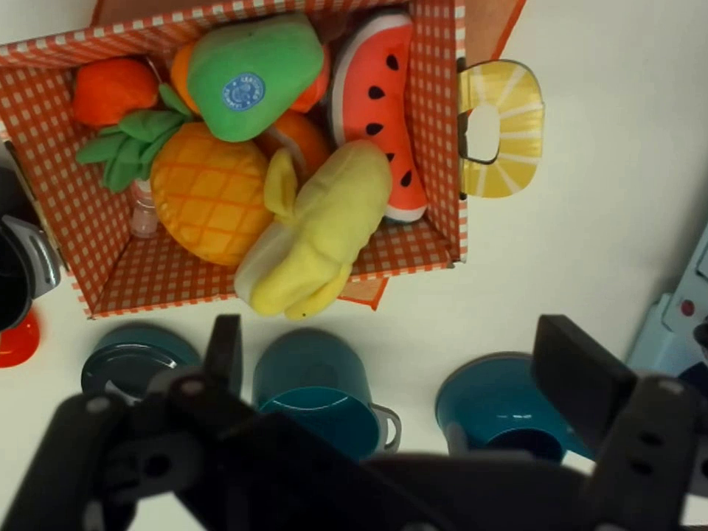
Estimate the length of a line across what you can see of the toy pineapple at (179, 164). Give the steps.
Actual size ≈ 11.0 cm
Edge pixels: (123, 120), (263, 230)
Size in pixels = √((263 - 123)² + (230 - 120)²) = 178 px
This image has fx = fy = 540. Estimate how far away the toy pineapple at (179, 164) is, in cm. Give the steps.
Distance = focal length × actual size / size in pixels = 540 × 11.0 / 178 = 33.4 cm
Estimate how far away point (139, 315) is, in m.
0.504
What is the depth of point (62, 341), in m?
0.523
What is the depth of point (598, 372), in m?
0.126
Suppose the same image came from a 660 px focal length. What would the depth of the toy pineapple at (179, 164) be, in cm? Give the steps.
Distance = focal length × actual size / size in pixels = 660 × 11.0 / 178 = 40.8 cm
